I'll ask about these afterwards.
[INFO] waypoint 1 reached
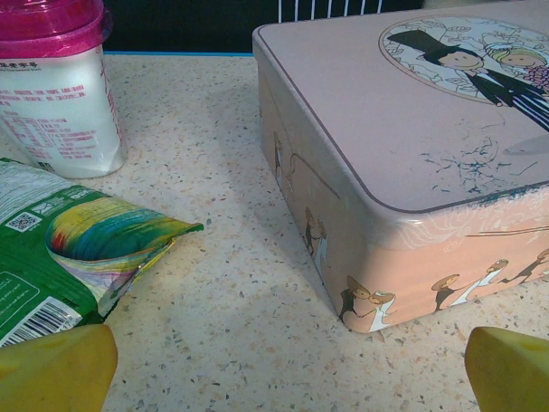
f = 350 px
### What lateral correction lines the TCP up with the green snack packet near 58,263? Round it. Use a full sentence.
Lining my fingers up with the green snack packet near 58,263 takes a sideways move of 4 in to the left.

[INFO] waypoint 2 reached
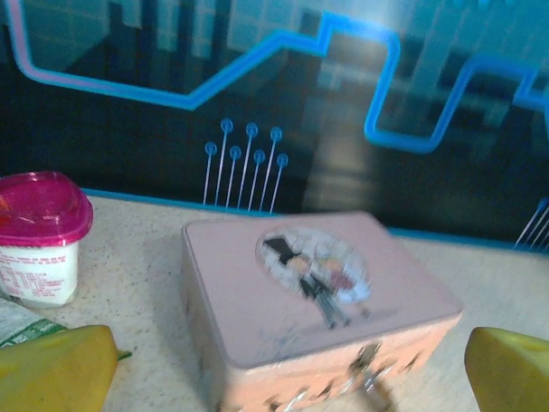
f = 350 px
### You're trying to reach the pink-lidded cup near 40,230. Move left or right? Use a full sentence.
To grasp the pink-lidded cup near 40,230, the jaws have to slide left.

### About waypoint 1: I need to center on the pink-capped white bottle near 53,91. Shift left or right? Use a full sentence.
To grasp the pink-capped white bottle near 53,91, the jaws have to slide left.

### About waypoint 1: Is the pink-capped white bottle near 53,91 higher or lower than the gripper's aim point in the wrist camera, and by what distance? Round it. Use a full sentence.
In tool coordinates, the vertical delta from the gripper's pointing axis to the pink-capped white bottle near 53,91 is 2 in up.

